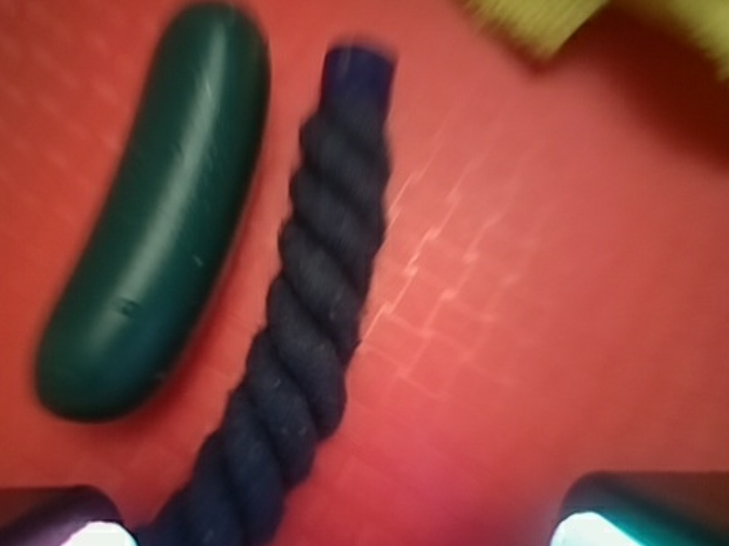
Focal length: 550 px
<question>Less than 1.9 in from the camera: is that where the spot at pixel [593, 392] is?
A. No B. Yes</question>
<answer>A</answer>
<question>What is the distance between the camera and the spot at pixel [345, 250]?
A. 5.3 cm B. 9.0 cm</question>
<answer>B</answer>
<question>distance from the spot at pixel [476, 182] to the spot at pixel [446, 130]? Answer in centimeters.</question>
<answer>1.2 cm</answer>
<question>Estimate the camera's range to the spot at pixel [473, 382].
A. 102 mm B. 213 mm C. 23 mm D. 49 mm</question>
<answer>A</answer>
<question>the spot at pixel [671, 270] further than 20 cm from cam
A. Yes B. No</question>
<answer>B</answer>
